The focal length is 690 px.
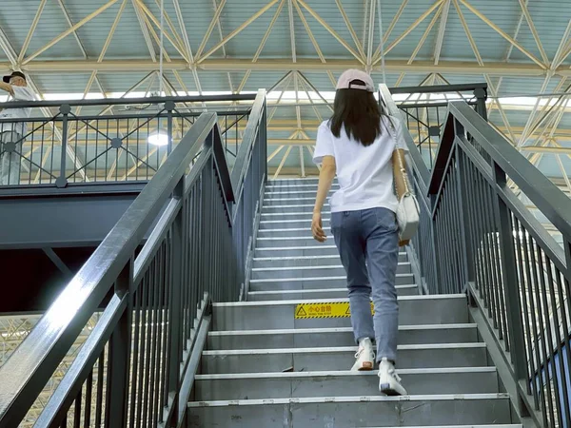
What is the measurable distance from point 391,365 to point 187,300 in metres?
1.00

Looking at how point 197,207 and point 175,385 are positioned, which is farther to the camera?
point 197,207

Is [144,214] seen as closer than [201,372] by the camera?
Yes

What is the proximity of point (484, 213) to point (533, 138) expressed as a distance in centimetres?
1522

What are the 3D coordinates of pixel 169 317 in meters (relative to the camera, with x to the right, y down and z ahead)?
(-0.48, 0.43, 2.86)

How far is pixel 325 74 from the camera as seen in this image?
1661cm

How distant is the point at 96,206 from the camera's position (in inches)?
309

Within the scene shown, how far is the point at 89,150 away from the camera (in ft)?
63.5

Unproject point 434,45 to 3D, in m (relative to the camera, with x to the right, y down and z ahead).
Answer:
(3.24, -3.68, 15.05)

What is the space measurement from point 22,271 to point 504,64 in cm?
1087

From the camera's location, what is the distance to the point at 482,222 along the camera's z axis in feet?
11.8

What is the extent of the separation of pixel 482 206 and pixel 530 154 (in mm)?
16787

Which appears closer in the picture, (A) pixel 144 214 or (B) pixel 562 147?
(A) pixel 144 214

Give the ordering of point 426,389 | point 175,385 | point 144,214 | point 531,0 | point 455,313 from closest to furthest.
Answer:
1. point 144,214
2. point 175,385
3. point 426,389
4. point 455,313
5. point 531,0

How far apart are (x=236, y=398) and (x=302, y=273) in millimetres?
2573

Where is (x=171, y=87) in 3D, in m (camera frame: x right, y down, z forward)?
(-2.67, -2.98, 16.20)

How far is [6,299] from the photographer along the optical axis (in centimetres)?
900

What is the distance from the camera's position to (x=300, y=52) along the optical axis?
15.8 metres

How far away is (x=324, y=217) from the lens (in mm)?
7621

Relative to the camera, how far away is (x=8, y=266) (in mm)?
8672

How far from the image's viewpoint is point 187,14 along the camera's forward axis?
47.4 feet

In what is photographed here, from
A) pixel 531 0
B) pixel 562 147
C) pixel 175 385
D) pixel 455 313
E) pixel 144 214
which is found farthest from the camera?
pixel 562 147

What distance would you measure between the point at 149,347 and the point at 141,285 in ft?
0.81
